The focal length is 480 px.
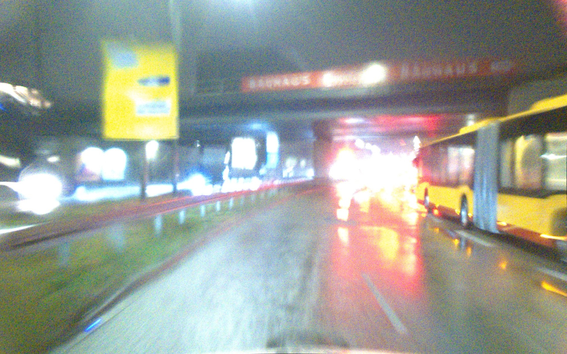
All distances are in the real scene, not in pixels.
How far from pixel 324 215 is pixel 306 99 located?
15.2m

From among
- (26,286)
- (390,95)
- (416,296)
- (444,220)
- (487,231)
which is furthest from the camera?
(390,95)

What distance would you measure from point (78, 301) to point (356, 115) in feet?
94.4

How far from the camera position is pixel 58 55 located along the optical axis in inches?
580

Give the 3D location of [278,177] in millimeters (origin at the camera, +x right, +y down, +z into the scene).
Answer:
(-595, 171, 29527)

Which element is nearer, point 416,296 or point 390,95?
point 416,296

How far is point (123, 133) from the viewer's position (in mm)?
15427

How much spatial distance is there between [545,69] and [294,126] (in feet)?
48.1

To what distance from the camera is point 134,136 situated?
15.4 meters

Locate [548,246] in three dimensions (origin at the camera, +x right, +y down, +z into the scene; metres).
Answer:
(4.86, 1.29, 8.89)

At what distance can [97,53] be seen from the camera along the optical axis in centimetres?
1537

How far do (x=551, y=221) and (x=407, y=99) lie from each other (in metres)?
23.4

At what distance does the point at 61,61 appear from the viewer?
14697 millimetres

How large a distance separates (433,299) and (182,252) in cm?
462

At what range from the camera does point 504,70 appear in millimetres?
27343

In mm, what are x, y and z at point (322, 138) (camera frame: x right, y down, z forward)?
(3914, -3813, 53476)

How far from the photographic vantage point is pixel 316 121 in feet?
112

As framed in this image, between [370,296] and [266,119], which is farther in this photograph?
[266,119]

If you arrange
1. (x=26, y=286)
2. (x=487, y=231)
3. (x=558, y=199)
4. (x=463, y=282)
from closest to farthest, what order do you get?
(x=26, y=286) < (x=463, y=282) < (x=558, y=199) < (x=487, y=231)

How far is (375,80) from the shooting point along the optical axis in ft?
98.8

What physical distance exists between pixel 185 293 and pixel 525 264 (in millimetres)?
6297

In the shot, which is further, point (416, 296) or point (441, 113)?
point (441, 113)

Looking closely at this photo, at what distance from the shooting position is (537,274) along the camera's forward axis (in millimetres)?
7907
